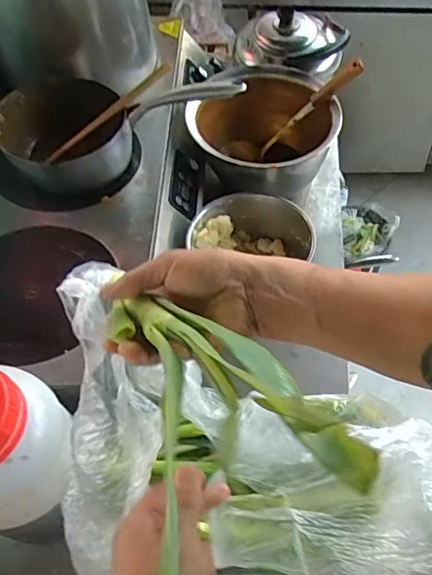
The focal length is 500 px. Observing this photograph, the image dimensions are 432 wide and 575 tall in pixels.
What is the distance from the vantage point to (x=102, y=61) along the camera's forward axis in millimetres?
1030

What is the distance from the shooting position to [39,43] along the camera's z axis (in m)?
0.96

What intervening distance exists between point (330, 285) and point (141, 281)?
0.486 ft

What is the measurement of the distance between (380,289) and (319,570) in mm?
240

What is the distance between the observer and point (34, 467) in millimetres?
596

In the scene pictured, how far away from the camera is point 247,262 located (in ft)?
1.33

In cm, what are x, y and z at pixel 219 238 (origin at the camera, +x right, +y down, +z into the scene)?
(1.9, -8.3, 95.3)

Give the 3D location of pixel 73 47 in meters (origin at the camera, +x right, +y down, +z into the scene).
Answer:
(-0.220, -0.395, 0.985)

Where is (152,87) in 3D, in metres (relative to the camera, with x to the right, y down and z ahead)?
(-0.089, -0.324, 0.933)

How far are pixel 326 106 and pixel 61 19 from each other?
469 mm

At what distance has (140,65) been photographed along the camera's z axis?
1.07 meters

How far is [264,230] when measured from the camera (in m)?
0.99

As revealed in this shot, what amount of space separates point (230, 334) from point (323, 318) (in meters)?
0.08

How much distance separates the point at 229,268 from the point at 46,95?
66.0cm

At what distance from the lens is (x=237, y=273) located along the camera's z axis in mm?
403

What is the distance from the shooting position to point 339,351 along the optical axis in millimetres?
386

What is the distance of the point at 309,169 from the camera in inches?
38.96
